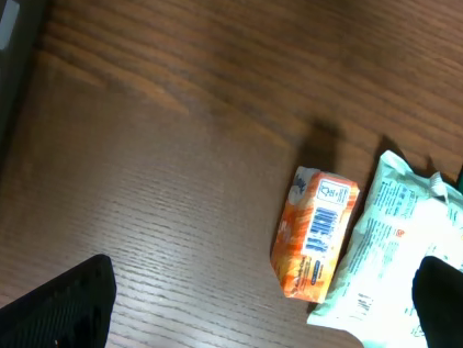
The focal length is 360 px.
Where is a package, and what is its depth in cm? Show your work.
Position in the image: (323, 193)
Edge pixels: (291, 296), (329, 174)
Span in pixels = sqrt((329 - 291)^2 + (296 - 174)^2) = 128 px
Real span: about 7.4 cm
Distance from the camera = focal length * real span / span in pixels = 360 * 7.4 / 128 = 20.8 cm
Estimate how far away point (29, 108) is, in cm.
23.6
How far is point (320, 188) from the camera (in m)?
0.204
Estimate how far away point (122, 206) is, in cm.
24.4
